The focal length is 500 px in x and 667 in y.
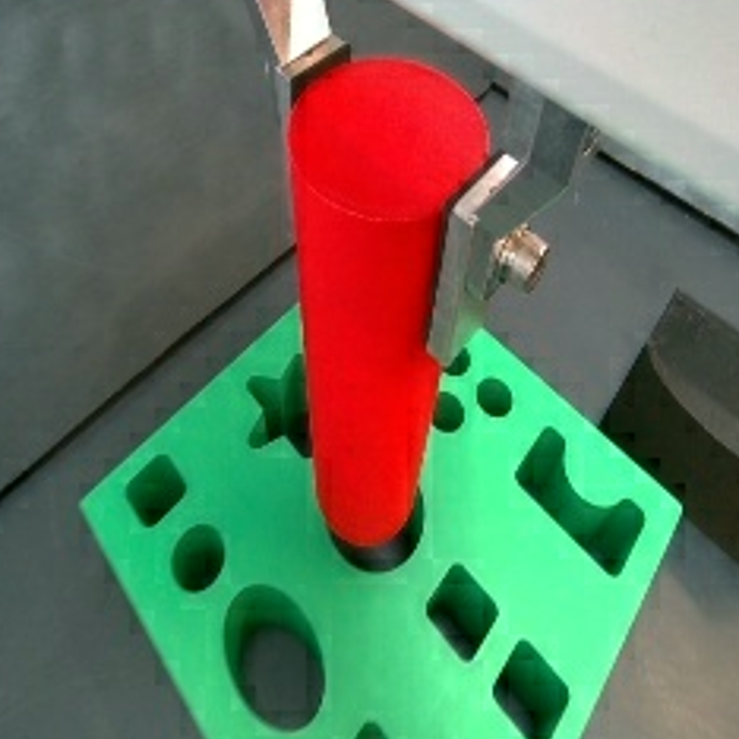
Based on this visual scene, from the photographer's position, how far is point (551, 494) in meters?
0.295

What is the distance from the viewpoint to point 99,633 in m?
0.270

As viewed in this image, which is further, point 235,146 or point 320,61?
point 235,146

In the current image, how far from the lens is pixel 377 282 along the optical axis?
120 millimetres

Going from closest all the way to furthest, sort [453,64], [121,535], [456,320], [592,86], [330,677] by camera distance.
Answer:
[592,86] → [456,320] → [330,677] → [121,535] → [453,64]

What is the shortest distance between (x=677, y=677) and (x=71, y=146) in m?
0.439

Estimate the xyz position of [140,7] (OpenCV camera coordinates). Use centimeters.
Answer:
(-16.2, -19.2, 33.7)

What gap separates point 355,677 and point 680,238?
0.418 metres

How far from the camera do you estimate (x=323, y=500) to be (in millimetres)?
216

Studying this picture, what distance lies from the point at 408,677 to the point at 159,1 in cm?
36.7

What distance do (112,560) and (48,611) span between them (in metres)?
0.073

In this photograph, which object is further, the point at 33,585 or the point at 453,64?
the point at 453,64

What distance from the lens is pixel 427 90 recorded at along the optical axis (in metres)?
0.131

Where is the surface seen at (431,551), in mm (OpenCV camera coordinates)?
(31, 69, 253)

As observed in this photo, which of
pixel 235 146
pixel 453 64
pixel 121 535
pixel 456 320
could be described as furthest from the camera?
pixel 453 64

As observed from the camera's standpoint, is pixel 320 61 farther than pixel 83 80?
No

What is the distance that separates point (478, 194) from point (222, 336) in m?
0.294

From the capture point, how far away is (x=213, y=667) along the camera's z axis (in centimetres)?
22.1

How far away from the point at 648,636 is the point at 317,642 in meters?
0.193

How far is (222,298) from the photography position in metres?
0.377

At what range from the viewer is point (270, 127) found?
0.396 m

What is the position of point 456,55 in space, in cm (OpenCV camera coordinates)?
(9.8, -26.8, 55.9)

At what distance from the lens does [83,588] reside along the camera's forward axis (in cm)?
28.1
